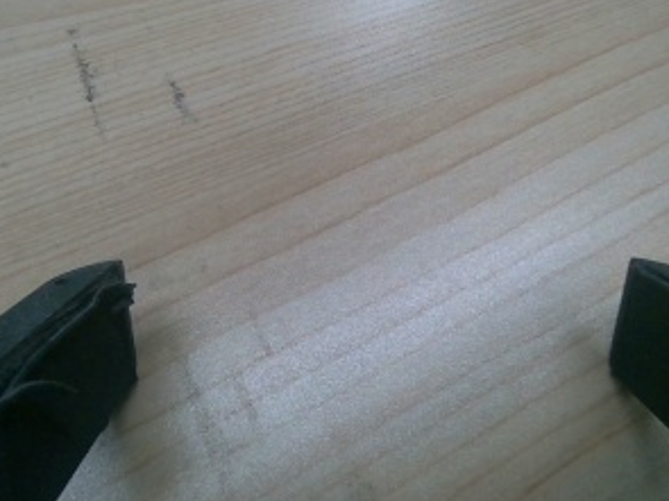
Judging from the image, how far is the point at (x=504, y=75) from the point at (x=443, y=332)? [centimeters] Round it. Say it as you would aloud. eight centimetres
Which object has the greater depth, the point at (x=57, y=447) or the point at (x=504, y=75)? the point at (x=504, y=75)
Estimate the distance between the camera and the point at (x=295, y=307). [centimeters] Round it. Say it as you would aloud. ten centimetres
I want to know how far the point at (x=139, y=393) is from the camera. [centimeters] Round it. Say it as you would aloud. nine centimetres
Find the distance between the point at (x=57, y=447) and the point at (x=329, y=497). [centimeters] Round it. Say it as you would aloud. five centimetres
